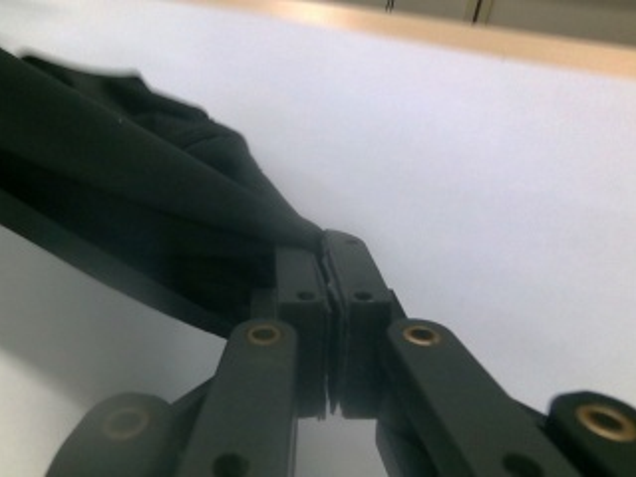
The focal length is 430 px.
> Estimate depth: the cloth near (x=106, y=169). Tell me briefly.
Estimated at 109 mm.
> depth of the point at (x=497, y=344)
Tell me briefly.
174 mm from the camera.
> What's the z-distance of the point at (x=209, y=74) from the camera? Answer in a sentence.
The camera is 316 mm from the point at (x=209, y=74).
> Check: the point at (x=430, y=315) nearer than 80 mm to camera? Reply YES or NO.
NO
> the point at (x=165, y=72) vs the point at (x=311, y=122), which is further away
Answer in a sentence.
The more distant is the point at (x=165, y=72).
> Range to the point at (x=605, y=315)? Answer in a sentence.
It's roughly 184 mm from the lens.
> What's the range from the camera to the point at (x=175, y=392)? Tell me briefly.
Roughly 157 mm from the viewpoint.
